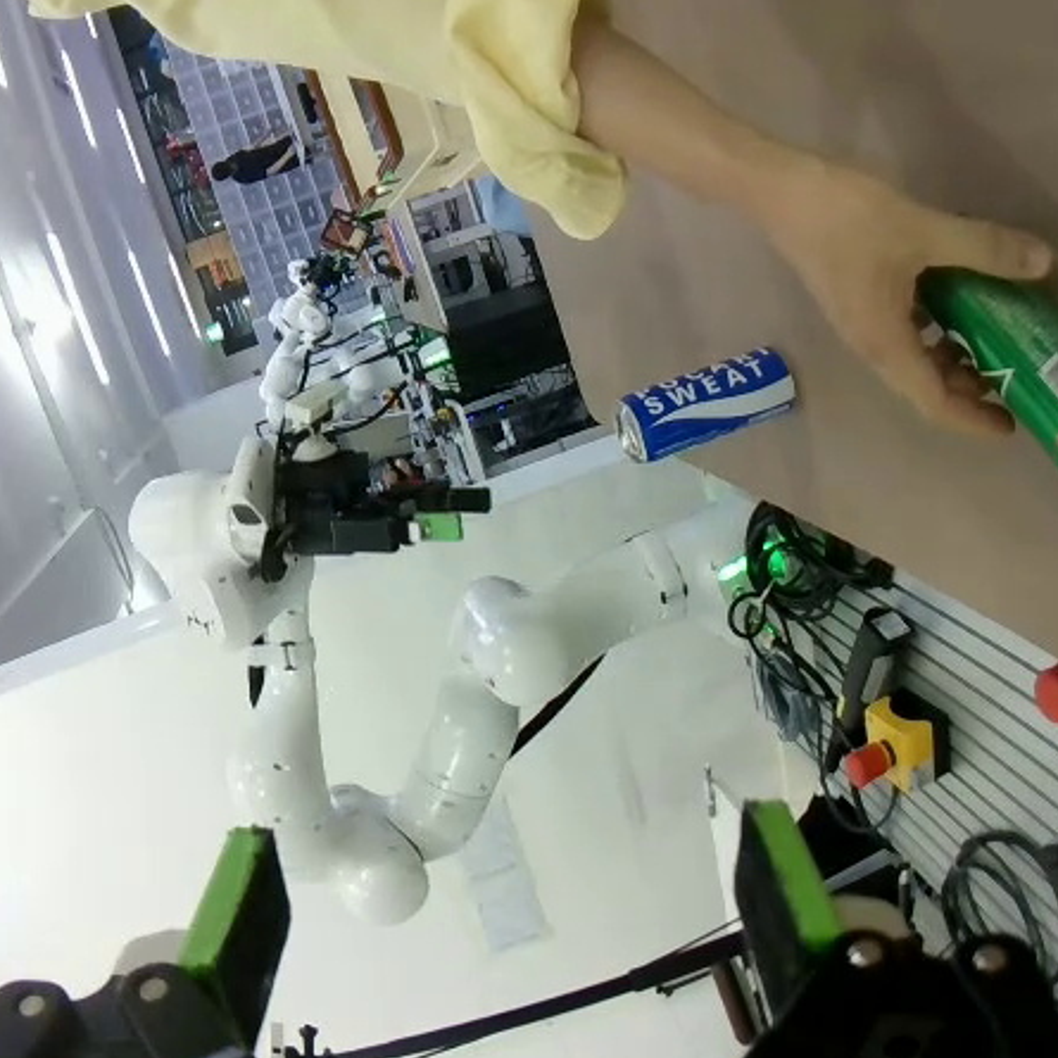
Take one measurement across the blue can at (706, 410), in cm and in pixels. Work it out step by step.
Physical span ~ 4.9 cm
Edges: (692, 373), (716, 435)
Span in pixels = sqrt((716 - 692)**2 + (435 - 373)**2) = 66 px
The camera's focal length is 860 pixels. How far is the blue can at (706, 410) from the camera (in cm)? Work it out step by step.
Depth = focal length * physical span / span in pixels = 860 * 4.9 / 66 = 63.8 cm
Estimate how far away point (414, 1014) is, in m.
2.46
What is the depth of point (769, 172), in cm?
32.4
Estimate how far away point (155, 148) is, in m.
6.32
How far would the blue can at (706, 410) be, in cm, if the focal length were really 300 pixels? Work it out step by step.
Depth = focal length * physical span / span in pixels = 300 * 4.9 / 66 = 22.3 cm
